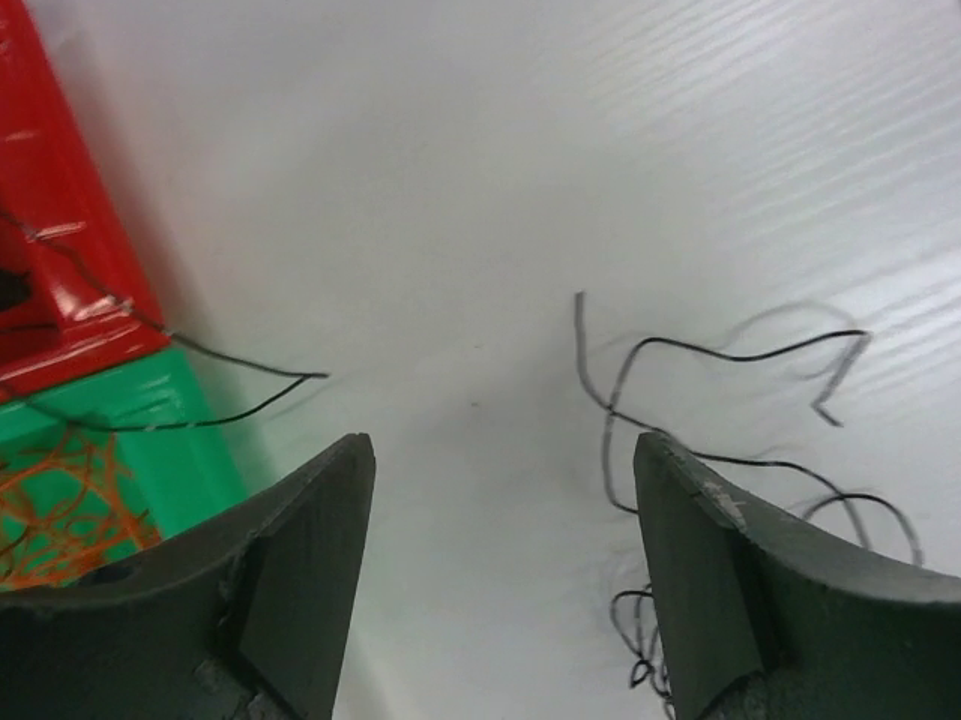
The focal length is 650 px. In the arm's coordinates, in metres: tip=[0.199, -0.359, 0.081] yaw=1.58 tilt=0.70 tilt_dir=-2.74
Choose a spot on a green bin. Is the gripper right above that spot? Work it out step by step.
Green bin: pixel (17, 518)
Where the gripper would land: (570, 368)
Offset right in the picture ≈ -0.230 m
Offset up in the picture ≈ -0.073 m
Picture right, in the arm's axes = (cos(yaw), sin(yaw)) = (cos(1.58), sin(1.58)) = (-0.009, 1.000)
Picture up, in the arm's axes = (-sin(yaw), cos(yaw)) = (-1.000, -0.009)
Move = offset right × picture right + offset up × picture up = -0.230 × (-0.009, 1.000) + (-0.073) × (-1.000, -0.009) = (0.075, -0.229) m
Target = tip + move = (0.199, -0.359) + (0.075, -0.229) = (0.274, -0.588) m
Distance to move = √(0.075² + (-0.229)²) = 0.241 m
Lined up (within 0.02 m)? 0.241 ≥ 0.02, so no
